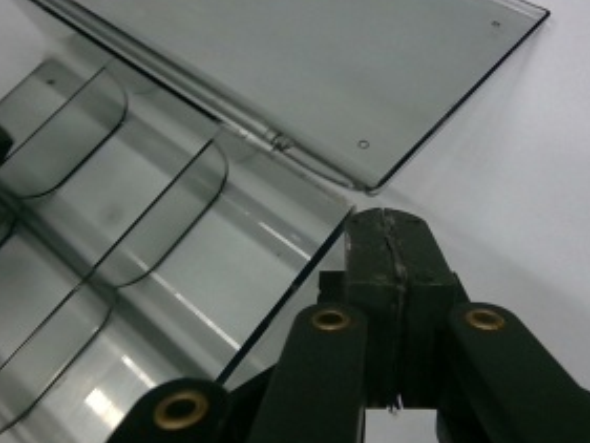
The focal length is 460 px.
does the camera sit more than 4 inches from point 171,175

yes

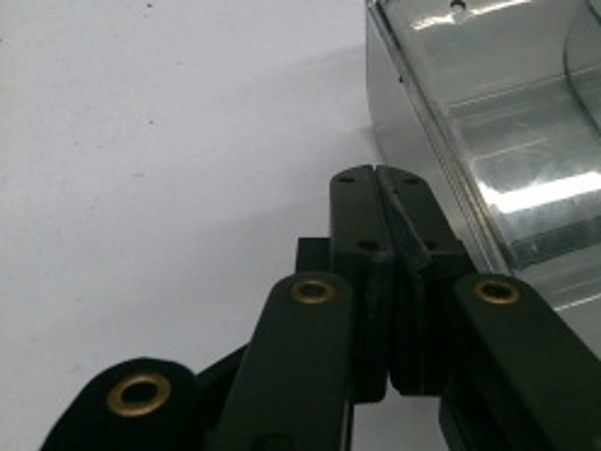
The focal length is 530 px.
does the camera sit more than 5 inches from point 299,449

no

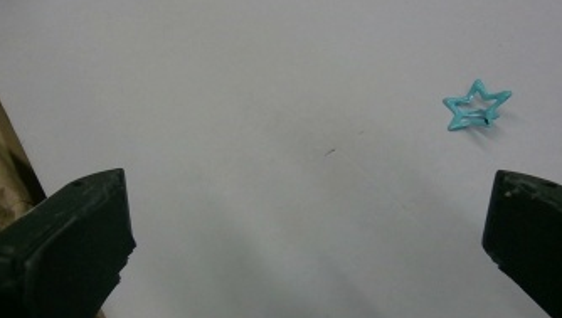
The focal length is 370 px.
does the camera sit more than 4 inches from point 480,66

yes

